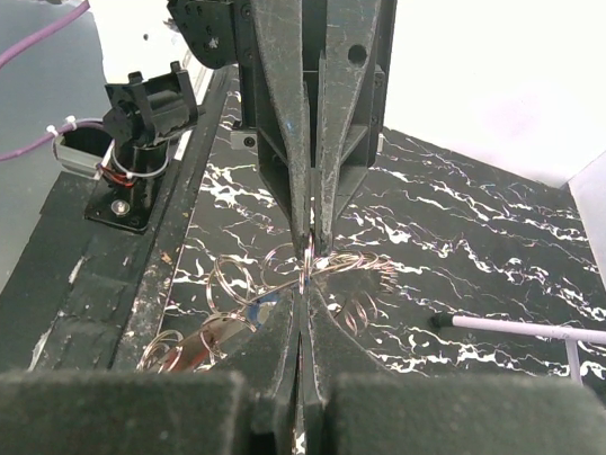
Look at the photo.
The distance from the camera to point [250, 121] is 8.7 inches.
The distance from point [586, 116] to point [544, 14] is 9.2 inches.
Depth-wise, point [362, 233] exceeds point [118, 420] by 23.6 inches.
The nearer to the camera, of point [544, 14] and point [586, 116], is point [544, 14].
Point [146, 149] has a depth from the camera of 19.8 inches.
In this image, the depth of point [254, 174] is roughly 24.5 inches.
